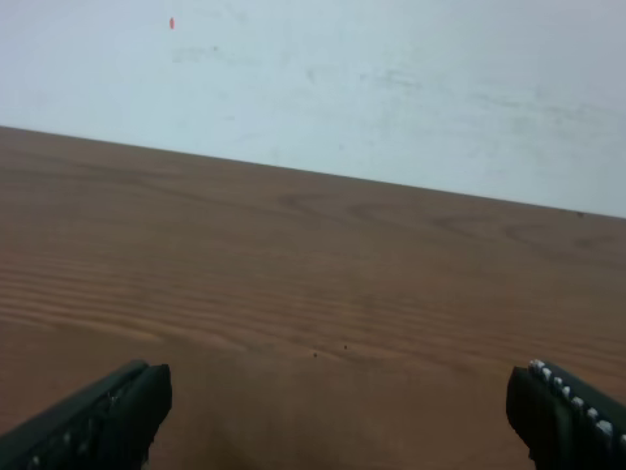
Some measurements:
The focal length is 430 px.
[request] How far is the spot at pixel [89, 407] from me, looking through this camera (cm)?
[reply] It's roughly 7.4 centimeters from the lens.
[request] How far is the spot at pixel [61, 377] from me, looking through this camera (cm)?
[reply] It's roughly 27.9 centimeters from the lens.
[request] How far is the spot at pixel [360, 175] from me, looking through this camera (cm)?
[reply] It's roughly 58.7 centimeters from the lens.
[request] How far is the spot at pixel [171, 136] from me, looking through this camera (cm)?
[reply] It's roughly 56.7 centimeters from the lens.
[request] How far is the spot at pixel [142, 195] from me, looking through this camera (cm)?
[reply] It's roughly 48.3 centimeters from the lens.
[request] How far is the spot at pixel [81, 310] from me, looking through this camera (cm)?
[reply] It's roughly 33.1 centimeters from the lens.
